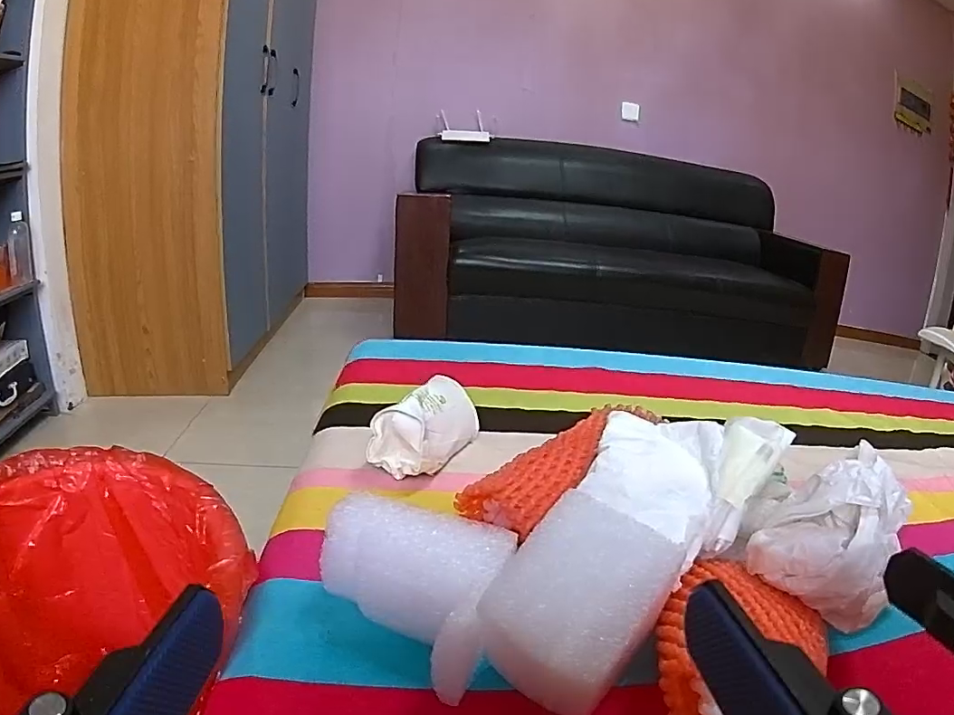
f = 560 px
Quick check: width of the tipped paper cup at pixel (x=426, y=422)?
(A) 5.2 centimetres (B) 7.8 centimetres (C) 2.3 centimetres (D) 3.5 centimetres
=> A
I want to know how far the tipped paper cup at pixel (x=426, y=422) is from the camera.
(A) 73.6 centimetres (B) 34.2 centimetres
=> B
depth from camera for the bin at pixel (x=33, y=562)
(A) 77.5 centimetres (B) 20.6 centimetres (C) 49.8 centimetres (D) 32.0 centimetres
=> D
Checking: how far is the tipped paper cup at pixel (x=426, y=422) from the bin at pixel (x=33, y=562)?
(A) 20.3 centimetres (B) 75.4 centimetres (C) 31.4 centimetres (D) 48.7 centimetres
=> C
